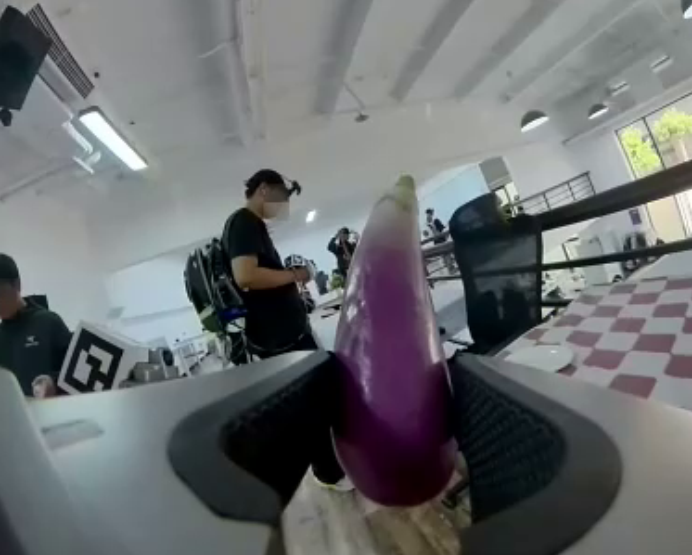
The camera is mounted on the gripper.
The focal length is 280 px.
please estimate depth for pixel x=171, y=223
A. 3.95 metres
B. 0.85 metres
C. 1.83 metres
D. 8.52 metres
A.
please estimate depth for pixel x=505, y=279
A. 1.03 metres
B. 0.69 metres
A.
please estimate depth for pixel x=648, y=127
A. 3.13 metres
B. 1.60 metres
A.
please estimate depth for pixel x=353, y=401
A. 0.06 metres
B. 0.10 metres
B.
